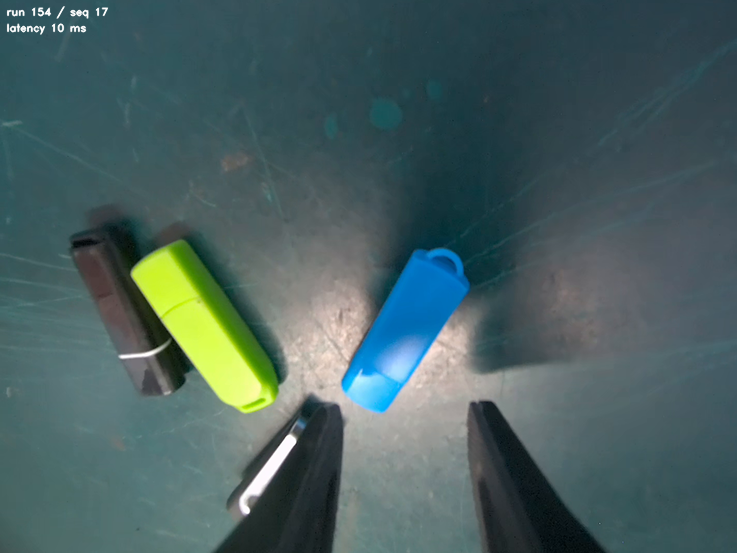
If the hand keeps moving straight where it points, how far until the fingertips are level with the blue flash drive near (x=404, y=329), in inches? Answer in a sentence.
In the pointing direction, the distance still to close between the jaws and the blue flash drive near (x=404, y=329) is 0.6 inches.
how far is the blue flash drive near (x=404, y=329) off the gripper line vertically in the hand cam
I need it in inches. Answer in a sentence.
In the gripper's frame, the blue flash drive near (x=404, y=329) sits relative to its pointing line, up or down, at 0.8 inches up.
